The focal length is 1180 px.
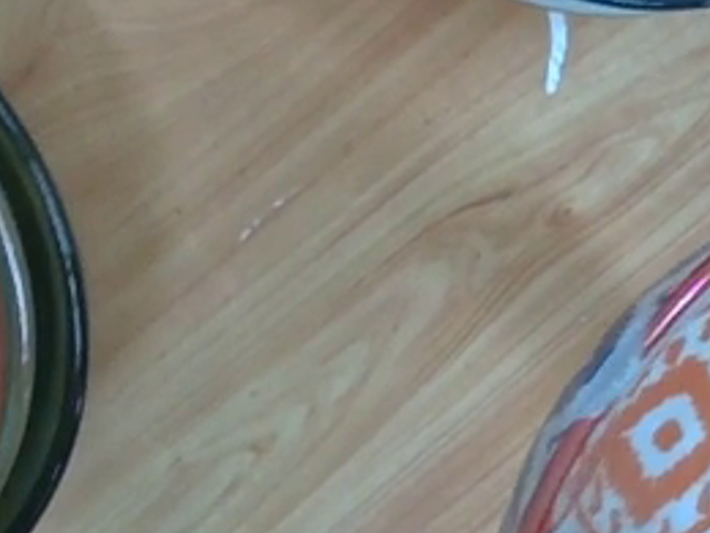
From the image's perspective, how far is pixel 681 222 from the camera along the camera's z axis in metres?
0.273

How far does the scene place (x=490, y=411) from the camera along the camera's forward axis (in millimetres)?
277

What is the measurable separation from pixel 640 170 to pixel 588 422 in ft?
0.513

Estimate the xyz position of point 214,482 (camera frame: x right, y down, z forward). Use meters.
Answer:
(-0.032, 0.050, 0.274)

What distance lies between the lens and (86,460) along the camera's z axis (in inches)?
10.68

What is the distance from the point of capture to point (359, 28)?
0.261 meters

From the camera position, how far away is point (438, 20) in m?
0.262

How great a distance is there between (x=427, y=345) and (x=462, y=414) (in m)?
0.019

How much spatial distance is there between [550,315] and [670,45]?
2.62 inches

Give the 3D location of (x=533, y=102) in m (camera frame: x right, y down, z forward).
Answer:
(0.040, -0.036, 0.266)

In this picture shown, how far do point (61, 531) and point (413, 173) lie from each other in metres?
0.114

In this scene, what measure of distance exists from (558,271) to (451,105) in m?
0.045

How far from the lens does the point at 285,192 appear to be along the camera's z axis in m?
0.266

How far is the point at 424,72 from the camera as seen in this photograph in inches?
10.38

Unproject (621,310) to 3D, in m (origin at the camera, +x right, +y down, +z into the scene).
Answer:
(0.063, 0.010, 0.275)

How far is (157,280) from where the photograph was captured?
26.6cm

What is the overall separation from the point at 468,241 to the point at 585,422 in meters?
0.147

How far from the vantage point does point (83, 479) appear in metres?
0.272
